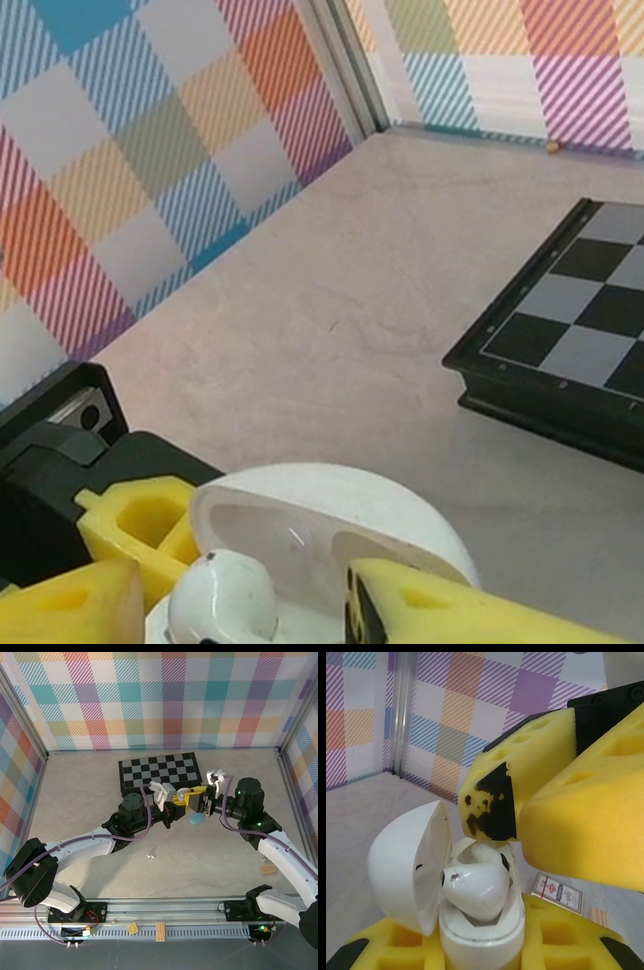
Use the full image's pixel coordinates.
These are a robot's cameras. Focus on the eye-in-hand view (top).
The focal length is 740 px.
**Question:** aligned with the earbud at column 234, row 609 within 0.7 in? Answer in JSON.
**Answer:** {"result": true}

